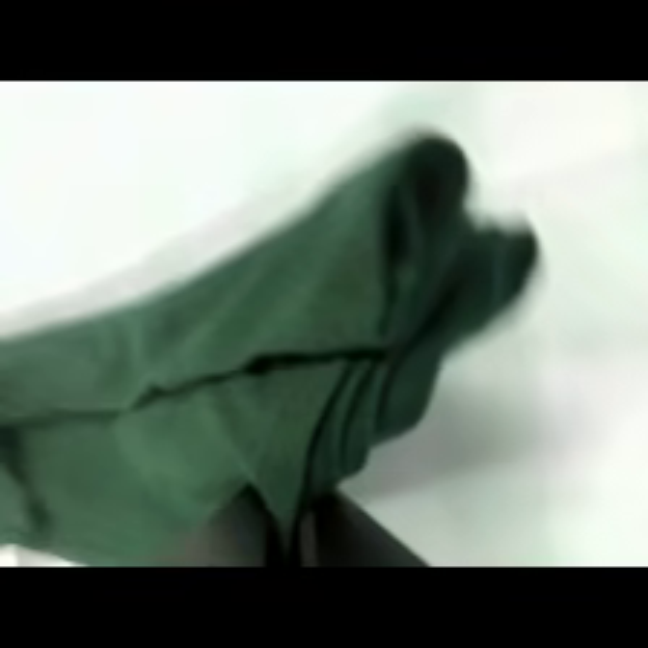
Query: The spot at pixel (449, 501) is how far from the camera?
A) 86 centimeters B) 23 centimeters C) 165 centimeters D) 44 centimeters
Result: B) 23 centimeters
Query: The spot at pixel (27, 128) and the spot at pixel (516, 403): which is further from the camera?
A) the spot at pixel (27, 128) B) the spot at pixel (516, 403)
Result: A) the spot at pixel (27, 128)
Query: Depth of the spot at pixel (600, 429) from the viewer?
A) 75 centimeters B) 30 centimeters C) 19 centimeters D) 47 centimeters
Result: C) 19 centimeters
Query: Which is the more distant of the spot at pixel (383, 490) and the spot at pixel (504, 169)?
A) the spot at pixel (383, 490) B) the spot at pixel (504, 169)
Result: A) the spot at pixel (383, 490)
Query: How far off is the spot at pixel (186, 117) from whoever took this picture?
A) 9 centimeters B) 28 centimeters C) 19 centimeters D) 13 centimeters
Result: B) 28 centimeters
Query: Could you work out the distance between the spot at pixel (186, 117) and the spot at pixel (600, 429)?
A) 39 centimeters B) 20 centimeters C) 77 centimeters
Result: B) 20 centimeters
